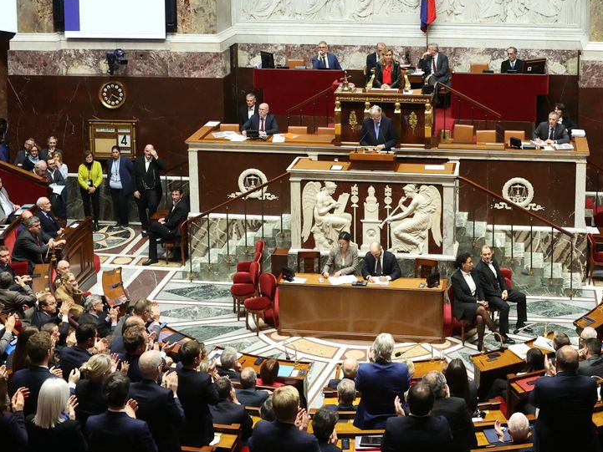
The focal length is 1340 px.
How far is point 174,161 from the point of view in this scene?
72.4 feet

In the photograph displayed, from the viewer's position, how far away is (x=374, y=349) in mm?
10739

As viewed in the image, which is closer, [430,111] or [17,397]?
[17,397]

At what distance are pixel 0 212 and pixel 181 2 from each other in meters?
5.38

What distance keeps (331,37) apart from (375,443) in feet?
43.7

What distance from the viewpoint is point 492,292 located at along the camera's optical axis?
624 inches

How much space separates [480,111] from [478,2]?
7.39 feet

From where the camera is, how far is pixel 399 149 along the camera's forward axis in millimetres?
18742

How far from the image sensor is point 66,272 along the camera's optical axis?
15.0 metres

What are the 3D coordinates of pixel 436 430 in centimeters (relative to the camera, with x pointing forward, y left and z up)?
(797, -80, -122)

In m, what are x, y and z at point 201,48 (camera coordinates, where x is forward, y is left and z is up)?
(21.72, 1.60, 2.88)

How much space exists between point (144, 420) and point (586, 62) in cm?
1381

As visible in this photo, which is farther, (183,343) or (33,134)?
(33,134)

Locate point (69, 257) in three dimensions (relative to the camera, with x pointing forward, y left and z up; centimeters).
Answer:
(1778, 302, -41)

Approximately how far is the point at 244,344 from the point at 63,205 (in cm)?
591

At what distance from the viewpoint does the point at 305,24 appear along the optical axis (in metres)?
22.5

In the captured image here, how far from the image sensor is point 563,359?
358 inches

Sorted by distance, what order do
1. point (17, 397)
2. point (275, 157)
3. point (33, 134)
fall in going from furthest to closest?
point (33, 134), point (275, 157), point (17, 397)

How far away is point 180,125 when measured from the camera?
22.0 metres

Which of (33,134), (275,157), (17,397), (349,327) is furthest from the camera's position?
(33,134)

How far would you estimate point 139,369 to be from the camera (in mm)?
9049

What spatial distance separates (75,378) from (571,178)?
33.4ft

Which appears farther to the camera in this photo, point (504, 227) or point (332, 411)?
point (504, 227)
